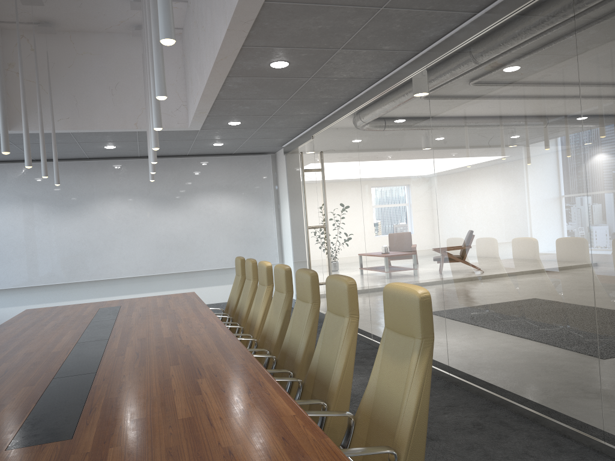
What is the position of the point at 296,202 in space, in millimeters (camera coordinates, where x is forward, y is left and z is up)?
(10741, 212, 563)

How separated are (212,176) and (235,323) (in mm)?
5984

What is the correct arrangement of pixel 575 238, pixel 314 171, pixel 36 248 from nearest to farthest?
1. pixel 575 238
2. pixel 314 171
3. pixel 36 248

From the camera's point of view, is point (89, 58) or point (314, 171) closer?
point (89, 58)

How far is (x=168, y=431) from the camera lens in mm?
2339

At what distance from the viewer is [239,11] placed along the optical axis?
4224 mm

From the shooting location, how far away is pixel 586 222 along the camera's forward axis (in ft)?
12.3

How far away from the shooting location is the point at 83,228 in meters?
10.9

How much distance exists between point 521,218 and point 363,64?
8.50ft

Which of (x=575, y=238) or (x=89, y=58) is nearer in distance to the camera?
(x=575, y=238)

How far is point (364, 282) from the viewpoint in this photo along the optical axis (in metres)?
7.69

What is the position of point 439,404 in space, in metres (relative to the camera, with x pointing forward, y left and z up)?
(4.97, -1.24, -1.63)

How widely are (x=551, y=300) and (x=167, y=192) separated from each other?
8878 millimetres

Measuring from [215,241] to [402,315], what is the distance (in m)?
9.26

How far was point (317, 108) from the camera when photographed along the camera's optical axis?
7940mm

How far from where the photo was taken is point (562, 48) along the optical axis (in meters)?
3.84

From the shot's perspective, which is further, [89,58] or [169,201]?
[169,201]

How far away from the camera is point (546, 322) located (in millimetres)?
4200

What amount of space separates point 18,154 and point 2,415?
28.0ft

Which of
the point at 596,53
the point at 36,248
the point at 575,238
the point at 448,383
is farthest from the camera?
the point at 36,248

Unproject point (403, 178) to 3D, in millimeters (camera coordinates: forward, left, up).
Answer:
(6310, -1135, 616)

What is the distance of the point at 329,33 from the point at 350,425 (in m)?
3.46

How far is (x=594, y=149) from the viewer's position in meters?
3.63
